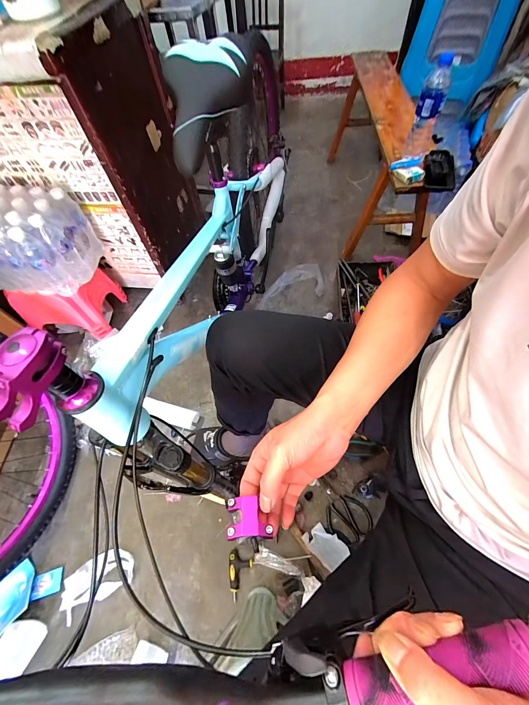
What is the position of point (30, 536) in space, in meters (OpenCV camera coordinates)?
(-0.596, 0.469, 0.730)

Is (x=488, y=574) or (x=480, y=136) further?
(x=480, y=136)

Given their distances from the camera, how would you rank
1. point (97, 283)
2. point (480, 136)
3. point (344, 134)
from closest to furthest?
point (97, 283) → point (480, 136) → point (344, 134)

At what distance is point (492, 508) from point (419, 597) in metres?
0.199

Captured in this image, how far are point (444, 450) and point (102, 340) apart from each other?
104.3cm

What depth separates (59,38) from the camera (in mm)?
479

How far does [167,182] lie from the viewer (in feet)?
3.189

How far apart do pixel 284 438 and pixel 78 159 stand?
0.891 meters

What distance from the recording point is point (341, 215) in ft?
4.626

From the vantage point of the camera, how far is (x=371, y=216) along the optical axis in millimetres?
1029

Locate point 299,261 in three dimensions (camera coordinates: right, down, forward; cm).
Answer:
(15.8, -40.9, 128.5)

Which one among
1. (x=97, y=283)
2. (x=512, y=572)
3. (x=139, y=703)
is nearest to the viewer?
(x=139, y=703)

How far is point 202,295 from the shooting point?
118.8 cm

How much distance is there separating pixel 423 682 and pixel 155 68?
4.034 ft

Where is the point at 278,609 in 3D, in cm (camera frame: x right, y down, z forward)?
(3.1, 58.3, 65.1)

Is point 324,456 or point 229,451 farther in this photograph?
point 229,451

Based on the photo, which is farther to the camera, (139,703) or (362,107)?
(362,107)

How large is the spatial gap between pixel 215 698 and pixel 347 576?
311 millimetres

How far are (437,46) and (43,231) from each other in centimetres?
166.5

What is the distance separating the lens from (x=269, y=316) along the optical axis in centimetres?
46.0

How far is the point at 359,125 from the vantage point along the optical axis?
5.252ft

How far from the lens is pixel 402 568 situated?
43.0 centimetres

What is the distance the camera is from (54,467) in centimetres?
79.0
